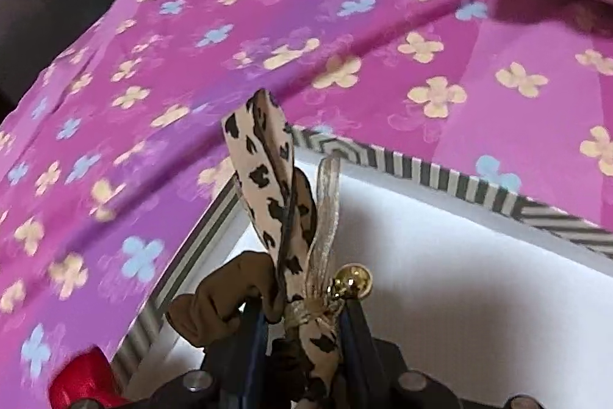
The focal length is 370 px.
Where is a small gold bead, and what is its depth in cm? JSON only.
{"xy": [353, 279], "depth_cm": 12.2}
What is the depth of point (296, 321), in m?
0.110
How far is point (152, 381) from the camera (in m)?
0.194
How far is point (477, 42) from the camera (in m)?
0.267
